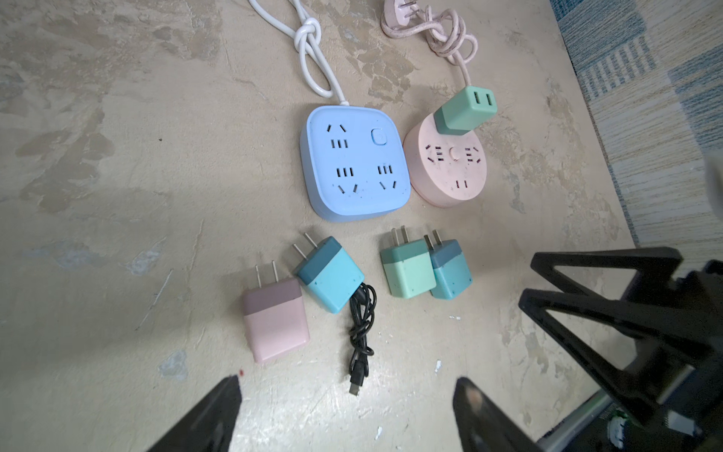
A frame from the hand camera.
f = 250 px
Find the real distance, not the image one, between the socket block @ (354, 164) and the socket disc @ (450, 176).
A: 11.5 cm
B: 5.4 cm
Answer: A: 11.5 cm
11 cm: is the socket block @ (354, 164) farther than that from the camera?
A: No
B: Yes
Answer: B: Yes
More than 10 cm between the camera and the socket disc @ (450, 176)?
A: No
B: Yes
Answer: B: Yes
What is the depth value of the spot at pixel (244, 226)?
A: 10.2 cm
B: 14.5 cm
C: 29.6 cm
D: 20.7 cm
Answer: D: 20.7 cm
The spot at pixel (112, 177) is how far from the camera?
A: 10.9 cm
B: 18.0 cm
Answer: B: 18.0 cm
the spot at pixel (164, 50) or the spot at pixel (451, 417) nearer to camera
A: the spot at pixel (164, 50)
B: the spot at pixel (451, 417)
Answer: A: the spot at pixel (164, 50)
